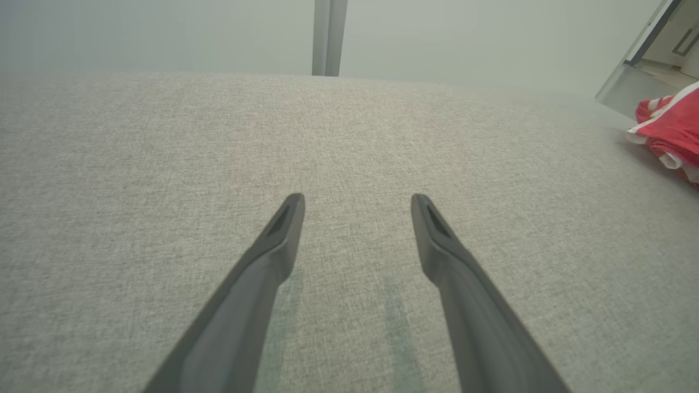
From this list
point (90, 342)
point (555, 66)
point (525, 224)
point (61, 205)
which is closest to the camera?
point (90, 342)

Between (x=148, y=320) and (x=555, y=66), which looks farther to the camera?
(x=555, y=66)

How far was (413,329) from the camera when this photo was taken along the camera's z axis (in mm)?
119

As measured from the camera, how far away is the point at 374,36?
0.626 meters

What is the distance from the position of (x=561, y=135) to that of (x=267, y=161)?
1.027ft

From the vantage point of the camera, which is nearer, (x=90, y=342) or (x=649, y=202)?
(x=90, y=342)

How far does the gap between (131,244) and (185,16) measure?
550 mm

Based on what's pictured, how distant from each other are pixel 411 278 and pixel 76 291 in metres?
0.149

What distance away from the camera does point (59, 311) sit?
10.0 cm

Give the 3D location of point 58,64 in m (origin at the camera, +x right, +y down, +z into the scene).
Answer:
(-0.556, -0.241, 0.476)

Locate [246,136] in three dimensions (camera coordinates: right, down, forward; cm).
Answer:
(-7.6, -3.9, 19.6)

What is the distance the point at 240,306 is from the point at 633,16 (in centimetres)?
123.8

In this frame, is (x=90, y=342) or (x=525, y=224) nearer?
(x=90, y=342)

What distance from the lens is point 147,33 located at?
490 mm

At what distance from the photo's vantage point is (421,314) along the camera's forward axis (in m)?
0.124

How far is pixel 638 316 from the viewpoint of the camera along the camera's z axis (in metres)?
0.143

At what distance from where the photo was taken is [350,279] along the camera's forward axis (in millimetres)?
130

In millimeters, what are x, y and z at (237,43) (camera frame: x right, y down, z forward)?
(-235, -308, 556)

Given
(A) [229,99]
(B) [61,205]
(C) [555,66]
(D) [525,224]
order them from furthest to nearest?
(C) [555,66] → (A) [229,99] → (D) [525,224] → (B) [61,205]

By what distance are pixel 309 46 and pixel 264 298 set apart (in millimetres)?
644

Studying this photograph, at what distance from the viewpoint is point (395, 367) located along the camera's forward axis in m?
0.108

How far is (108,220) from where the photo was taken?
131 millimetres

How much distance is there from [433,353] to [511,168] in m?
0.169
